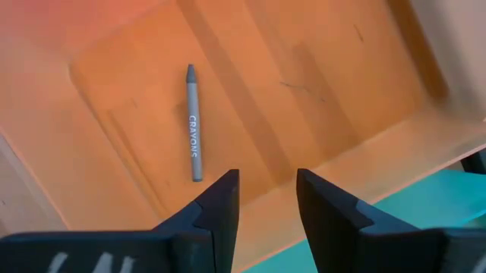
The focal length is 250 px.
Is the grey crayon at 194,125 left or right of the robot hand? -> Left.
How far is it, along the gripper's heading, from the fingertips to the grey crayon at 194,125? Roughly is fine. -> Approximately 8cm.
